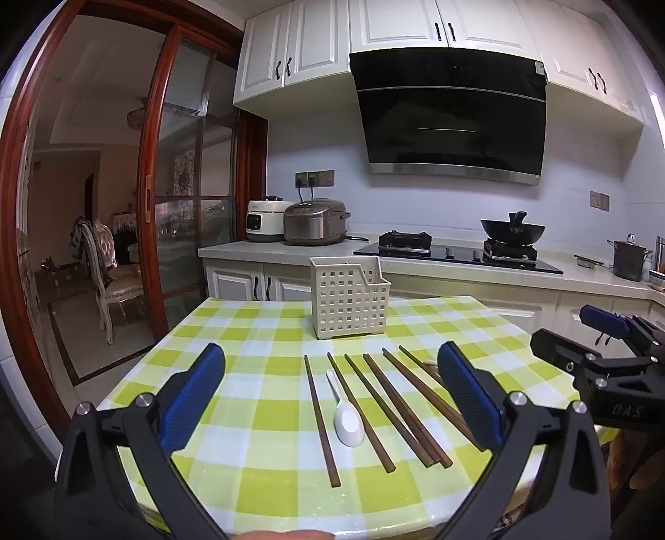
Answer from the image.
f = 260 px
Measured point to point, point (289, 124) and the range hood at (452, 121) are 1020 mm apart.
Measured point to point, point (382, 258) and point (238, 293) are 671 mm apart.
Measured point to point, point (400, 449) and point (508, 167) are 1265 mm apart.
